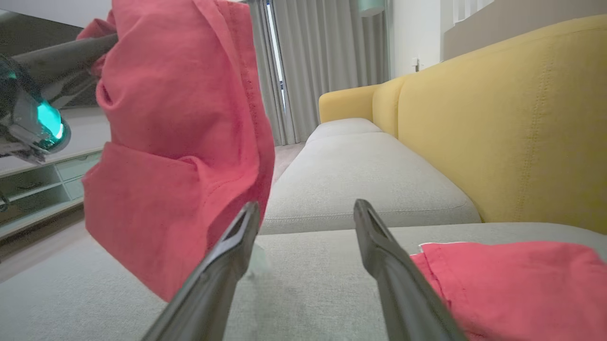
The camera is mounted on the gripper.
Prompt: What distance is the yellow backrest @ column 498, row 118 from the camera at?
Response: 47.0 cm

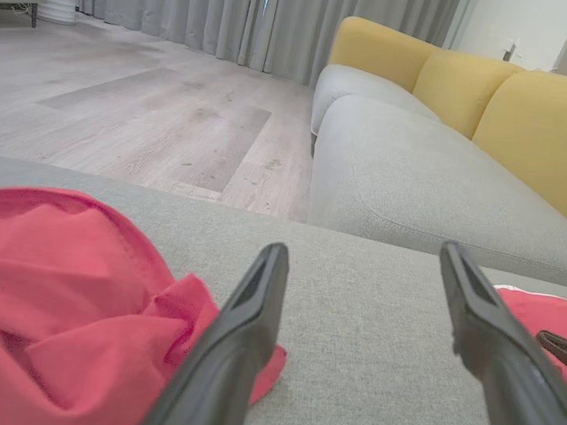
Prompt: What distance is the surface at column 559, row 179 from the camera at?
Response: 90.9 cm

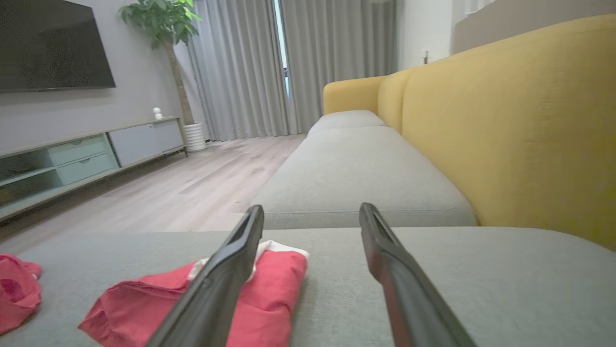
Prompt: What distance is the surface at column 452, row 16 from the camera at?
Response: 133.9 cm

